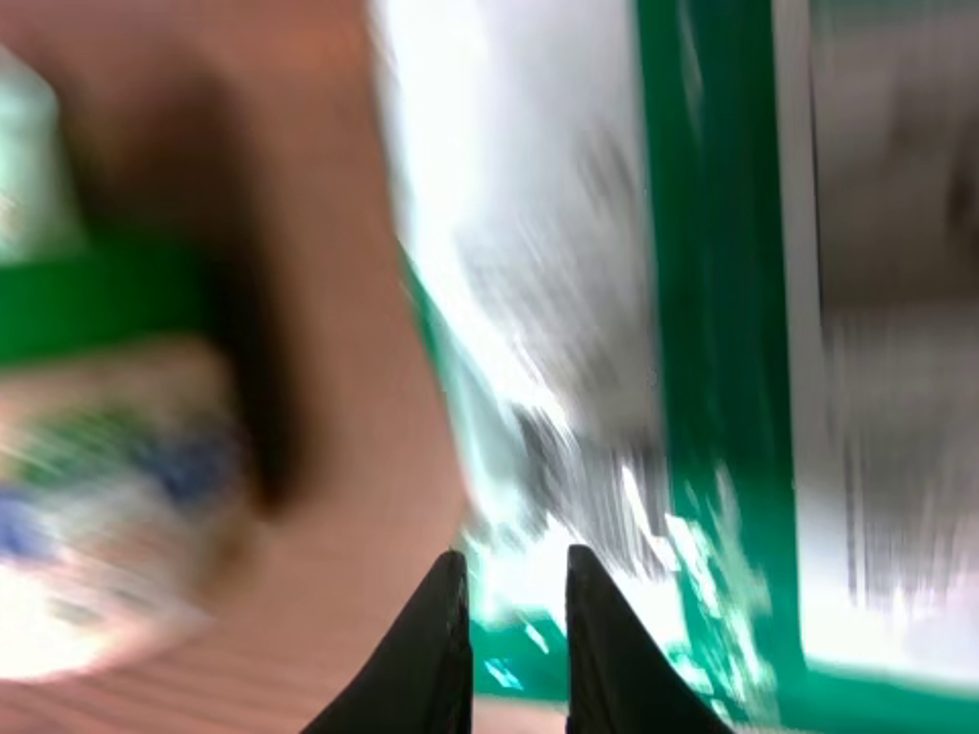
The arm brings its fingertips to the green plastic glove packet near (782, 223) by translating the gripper 0.045 m to the right, 0.047 m up and 0.035 m forward.
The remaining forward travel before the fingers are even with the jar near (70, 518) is 0.027 m.
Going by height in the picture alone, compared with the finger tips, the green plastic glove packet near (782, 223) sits higher.
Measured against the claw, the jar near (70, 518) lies left.
